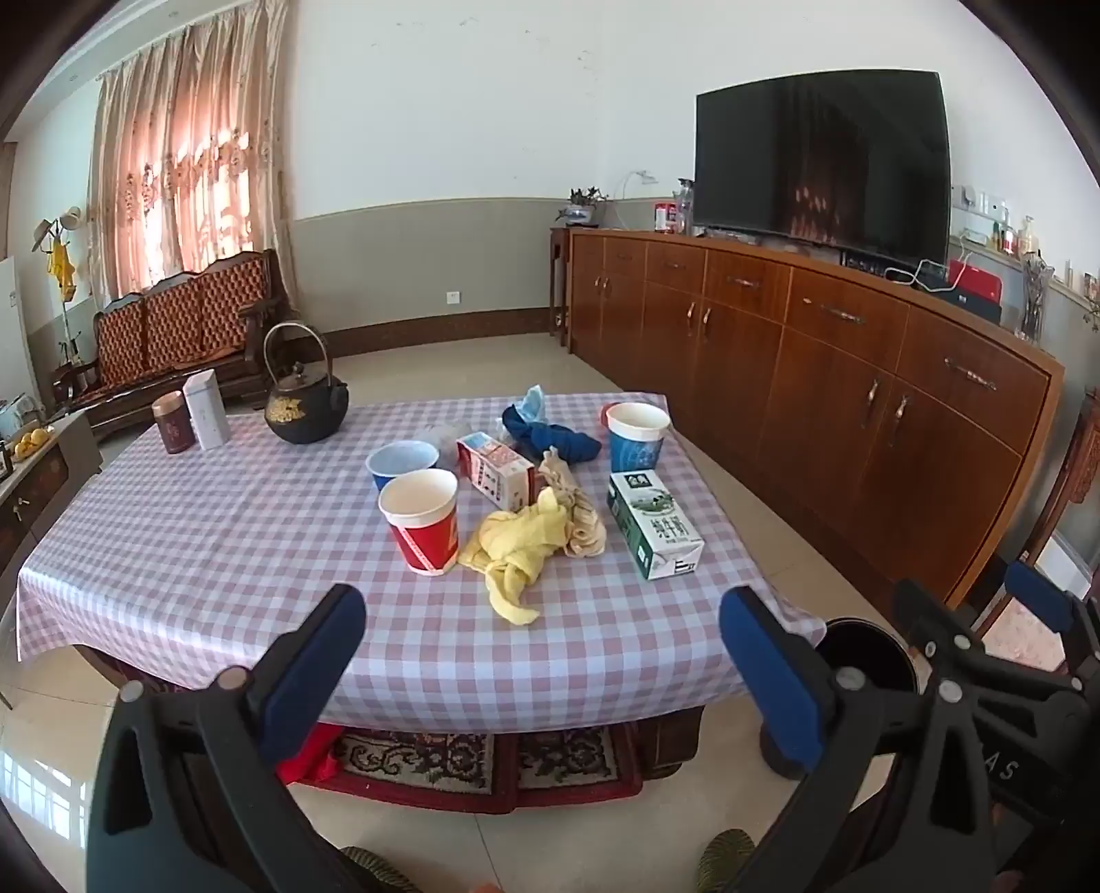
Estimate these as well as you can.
A puck slides from the black trash bin seen at column 857, row 643 horizontally toward the left border of the image. Will it go over the image's central vertical line? Format: JSON
=> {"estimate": "yes"}
If someone said the black teapot is to the right of the blue rag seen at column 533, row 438 in this photo, would they be wrong? Format: JSON
=> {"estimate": "yes"}
Would pulling the blue rag toward the black teapot mean dragging it to the left in the image? Format: JSON
=> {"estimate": "yes"}
For the shortest reach from an image edge to the black trash bin seen at column 857, row 643, should the arm enter from the right or left edge? Format: JSON
=> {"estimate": "right"}
